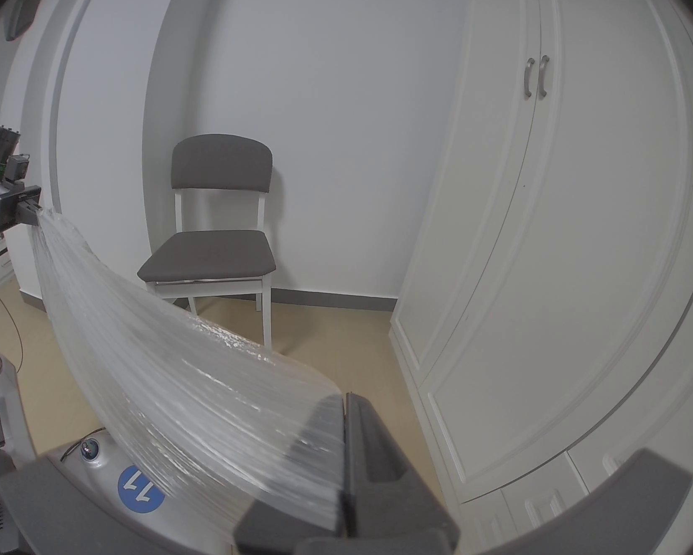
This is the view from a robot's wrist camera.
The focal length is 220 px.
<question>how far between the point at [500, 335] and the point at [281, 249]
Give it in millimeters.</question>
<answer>My estimate is 944mm.</answer>
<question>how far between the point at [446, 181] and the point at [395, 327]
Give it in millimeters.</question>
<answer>My estimate is 640mm.</answer>
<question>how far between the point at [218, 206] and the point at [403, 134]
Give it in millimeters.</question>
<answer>My estimate is 891mm.</answer>
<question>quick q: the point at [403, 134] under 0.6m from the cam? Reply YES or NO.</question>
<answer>NO</answer>
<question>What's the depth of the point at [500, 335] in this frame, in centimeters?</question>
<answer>Approximately 40.2cm.</answer>
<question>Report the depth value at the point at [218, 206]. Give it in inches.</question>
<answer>Around 34.6in.</answer>
